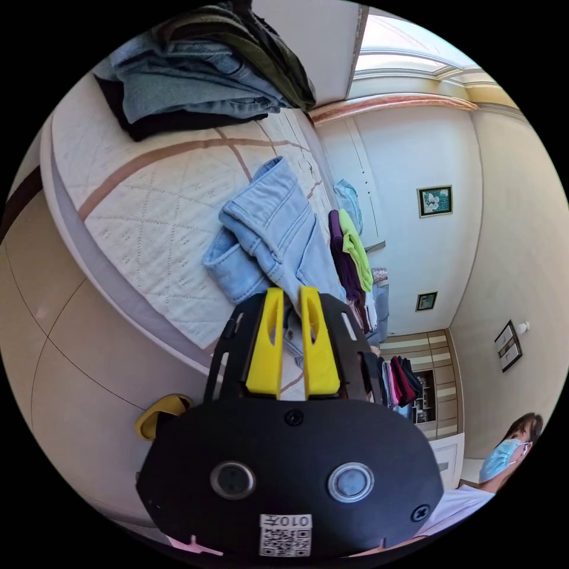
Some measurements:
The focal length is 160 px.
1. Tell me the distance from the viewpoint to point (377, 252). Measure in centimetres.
Approx. 291.3 cm
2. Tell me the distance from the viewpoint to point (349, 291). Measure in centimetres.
Approx. 92.2 cm
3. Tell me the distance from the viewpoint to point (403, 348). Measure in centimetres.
Approx. 419.6 cm
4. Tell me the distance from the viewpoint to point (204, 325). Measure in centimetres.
Approx. 18.6 cm
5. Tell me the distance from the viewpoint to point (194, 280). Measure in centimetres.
Approx. 16.3 cm
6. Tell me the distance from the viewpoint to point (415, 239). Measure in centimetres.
Approx. 244.7 cm
